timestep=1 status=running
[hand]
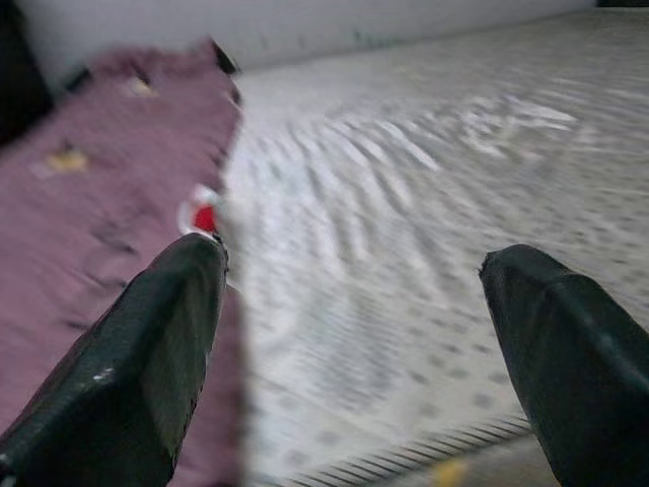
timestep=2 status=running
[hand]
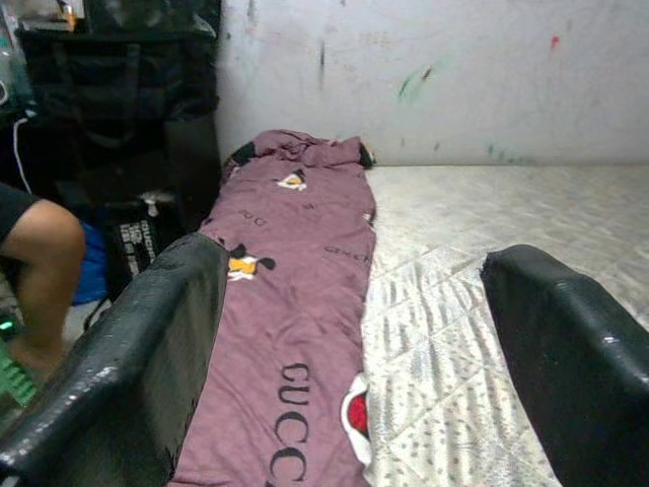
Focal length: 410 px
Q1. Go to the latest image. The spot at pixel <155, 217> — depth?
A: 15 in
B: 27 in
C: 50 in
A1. C

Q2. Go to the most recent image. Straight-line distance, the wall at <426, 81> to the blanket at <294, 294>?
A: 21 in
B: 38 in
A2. B

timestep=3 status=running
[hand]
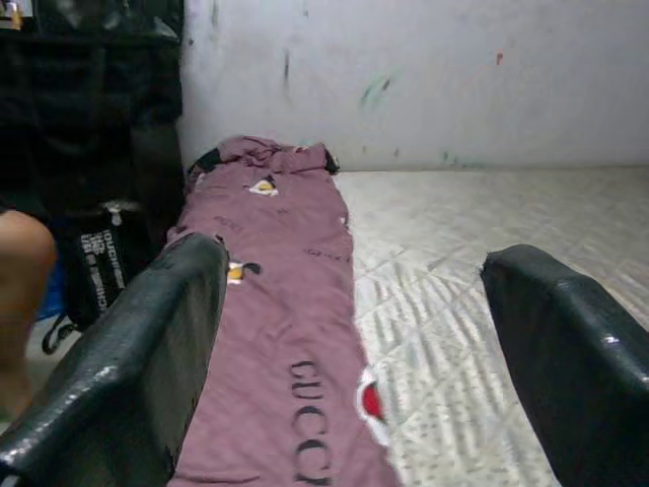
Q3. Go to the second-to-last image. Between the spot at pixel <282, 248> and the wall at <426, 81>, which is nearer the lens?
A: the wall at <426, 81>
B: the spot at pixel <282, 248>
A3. B

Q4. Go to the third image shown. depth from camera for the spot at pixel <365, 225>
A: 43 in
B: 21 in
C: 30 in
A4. A

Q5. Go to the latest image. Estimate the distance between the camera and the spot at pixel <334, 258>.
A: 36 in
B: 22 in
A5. A

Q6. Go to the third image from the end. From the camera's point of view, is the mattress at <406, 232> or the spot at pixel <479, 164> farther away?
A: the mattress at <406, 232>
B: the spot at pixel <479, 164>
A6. B

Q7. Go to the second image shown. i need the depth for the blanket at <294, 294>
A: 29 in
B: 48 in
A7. A

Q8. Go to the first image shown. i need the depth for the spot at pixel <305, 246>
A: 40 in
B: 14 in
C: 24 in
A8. B

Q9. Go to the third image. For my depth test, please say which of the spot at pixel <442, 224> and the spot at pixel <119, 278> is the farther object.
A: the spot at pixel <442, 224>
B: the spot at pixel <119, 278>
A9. B

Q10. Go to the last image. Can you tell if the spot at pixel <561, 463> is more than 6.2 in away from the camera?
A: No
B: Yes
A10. A

